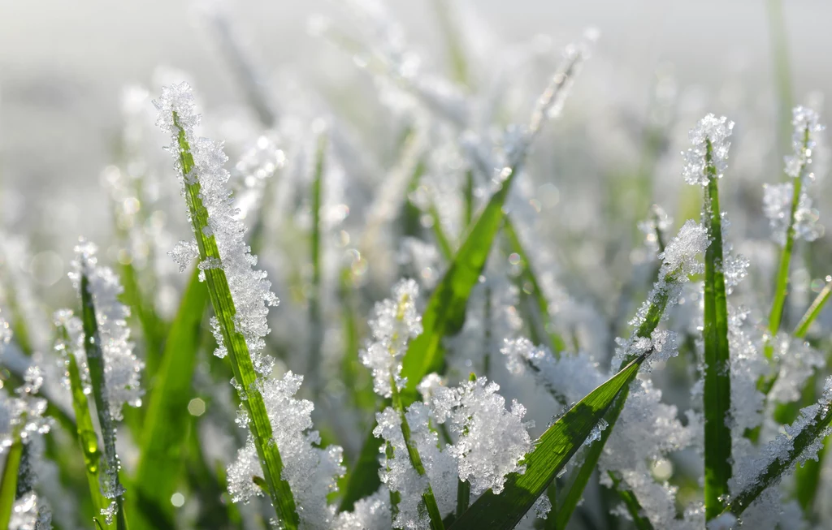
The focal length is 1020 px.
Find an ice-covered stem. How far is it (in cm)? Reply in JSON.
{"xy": [716, 307], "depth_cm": 11.3}
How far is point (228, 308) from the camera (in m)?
0.107
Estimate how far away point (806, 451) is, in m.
0.107
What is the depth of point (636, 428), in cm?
11.9
